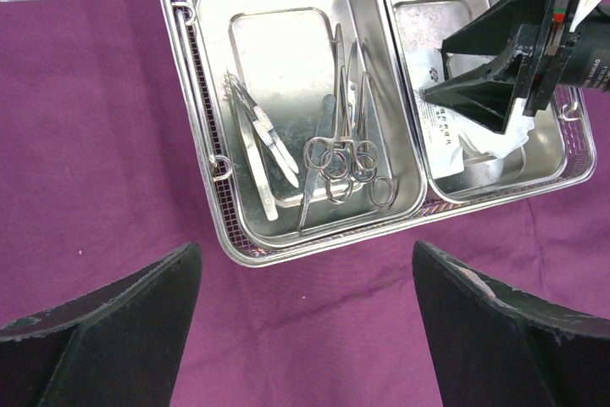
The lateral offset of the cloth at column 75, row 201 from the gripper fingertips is 180 millimetres left.
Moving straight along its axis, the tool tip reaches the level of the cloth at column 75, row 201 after 103 millimetres.
